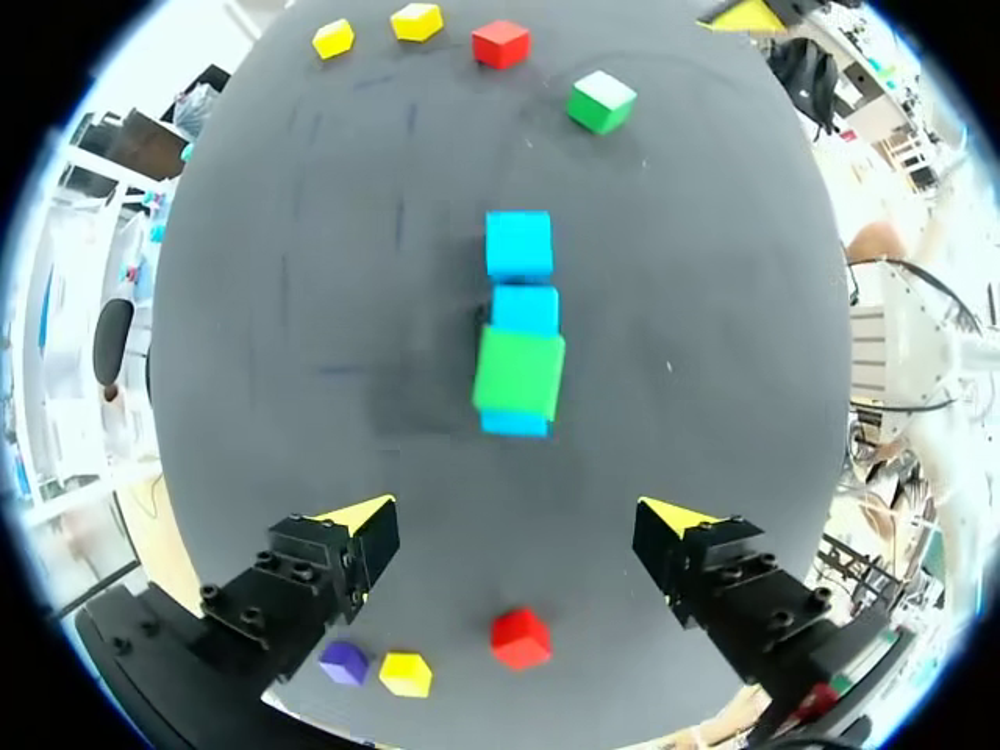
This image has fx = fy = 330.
the green cube at 519,371 aperture needed - 31 millimetres
depth of the green cube at 519,371 - 119 millimetres
